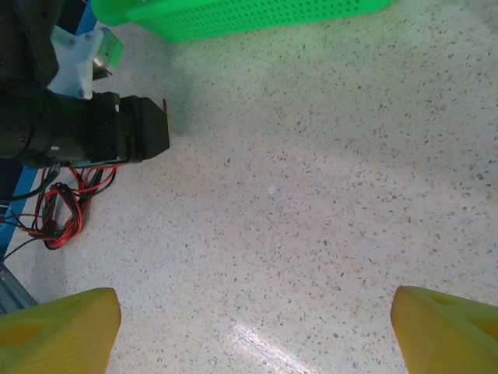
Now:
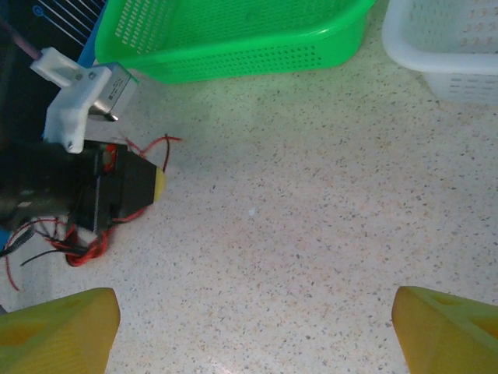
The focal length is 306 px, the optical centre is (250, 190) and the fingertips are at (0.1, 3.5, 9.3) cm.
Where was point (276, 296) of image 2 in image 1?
[299, 287]
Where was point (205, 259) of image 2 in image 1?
[219, 242]
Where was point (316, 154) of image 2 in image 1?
[349, 122]
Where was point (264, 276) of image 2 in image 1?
[286, 263]
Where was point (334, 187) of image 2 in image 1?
[370, 162]
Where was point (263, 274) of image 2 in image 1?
[284, 261]
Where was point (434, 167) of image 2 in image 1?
out of view
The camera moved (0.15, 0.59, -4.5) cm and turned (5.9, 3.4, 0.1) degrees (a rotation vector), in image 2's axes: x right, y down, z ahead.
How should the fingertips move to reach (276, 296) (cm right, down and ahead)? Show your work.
In image 1: (299, 287)
Lens distortion: small
Corrected for the turn = (299, 287) rotated by (-5.9, -3.4, -0.1) degrees = (282, 322)
Disparity in y = 322 - 296 = 26 px
Pixels from centre = 322 - 190 = 132 px
Depth = (focal length * move down - pixels from centre * move ahead) / disparity = (306 * 0.59 - 132 * (-4.5)) / 26 = (180.54 - (-594)) / 26 = 774.54 / 26 = 29.8 cm
Right of the camera = (x - centre x) * depth / focal length = (276 - 250) * 29.8 / 306 = 2.5 cm
Down from the camera = (y - centre y) * depth / focal length = (296 - 190) * 29.8 / 306 = 10.3 cm
Offset = (right, down, depth) - fingertips = (2.5, 10.3, 29.8) - (0.1, 3.5, 9.3) = (2.4, 6.8, 20.5) cm
Between the fingers? no
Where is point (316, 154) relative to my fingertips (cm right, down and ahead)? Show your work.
In image 1: (349, 122)
Lens distortion: small
Corrected for the turn = (349, 122) rotated by (-5.9, -3.4, -0.1) degrees = (328, 155)
Disparity in x = 328 - 316 = 12 px
Pixels from centre = 328 - 250 = 78 px
Depth = (focal length * move right - pixels from centre * move ahead) / disparity = (306 * 0.15 - 78 * (-4.5)) / 12 = (45.9 - (-351)) / 12 = 396.9 / 12 = 33.1 cm
Right of the camera = (x - centre x) * depth / focal length = (316 - 250) * 33.1 / 306 = 7.1 cm
Down from the camera = (y - centre y) * depth / focal length = (154 - 190) * 33.1 / 306 = -3.9 cm
Offset = (right, down, depth) - fingertips = (7.1, -3.9, 33.1) - (0.1, 3.5, 9.3) = (7.0, -7.4, 23.8) cm
Between the fingers? no
